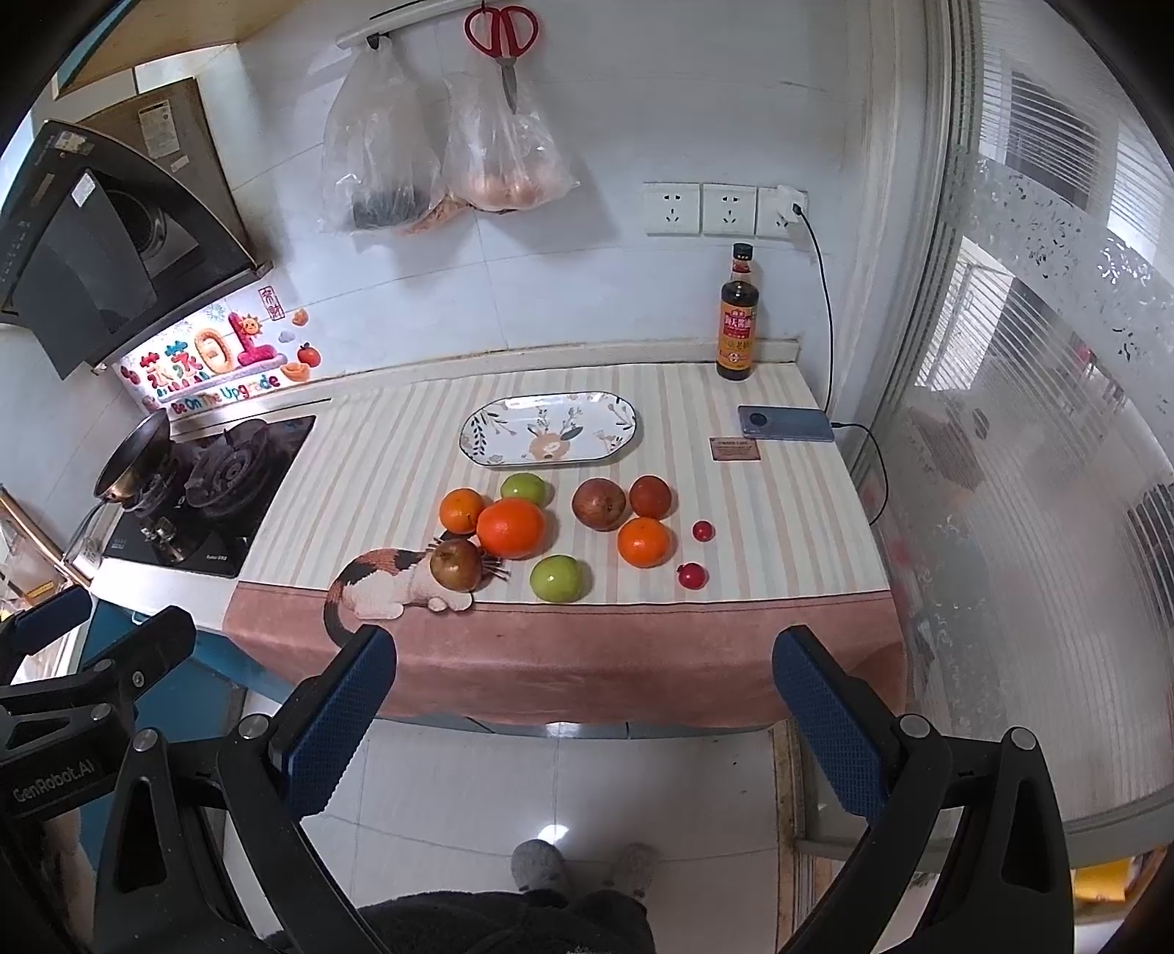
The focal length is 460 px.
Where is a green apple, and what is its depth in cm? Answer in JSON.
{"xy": [556, 577], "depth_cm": 50.5}
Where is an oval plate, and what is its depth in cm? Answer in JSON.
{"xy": [588, 425], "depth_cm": 70.9}
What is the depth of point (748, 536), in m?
0.560
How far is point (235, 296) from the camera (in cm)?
66.5
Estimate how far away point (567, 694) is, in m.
0.526
